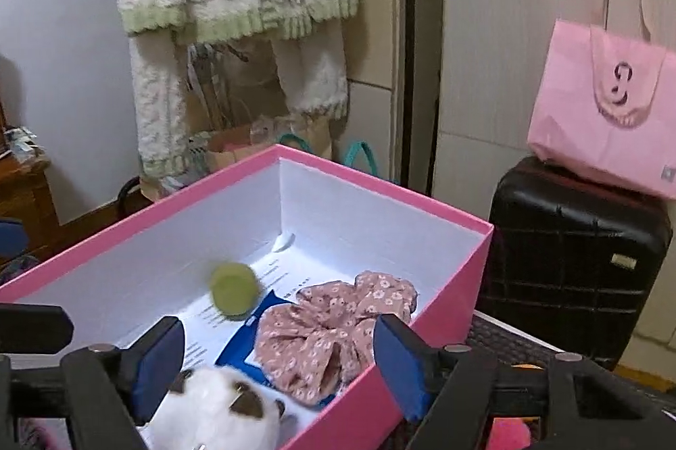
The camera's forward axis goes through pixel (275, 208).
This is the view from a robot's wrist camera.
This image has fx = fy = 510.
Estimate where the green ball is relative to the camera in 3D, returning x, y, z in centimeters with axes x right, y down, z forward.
(-3.4, 5.7, 39.9)
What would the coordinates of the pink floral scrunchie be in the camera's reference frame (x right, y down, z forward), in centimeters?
(3.8, 7.1, 33.9)
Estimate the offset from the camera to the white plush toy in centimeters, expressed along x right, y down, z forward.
(-3.1, 10.6, 24.6)
